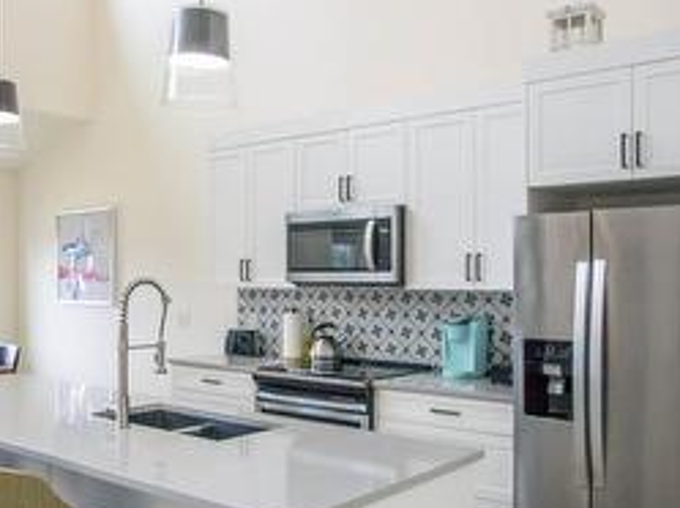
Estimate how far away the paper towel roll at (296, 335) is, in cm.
488.7
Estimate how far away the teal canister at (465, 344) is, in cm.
405.5
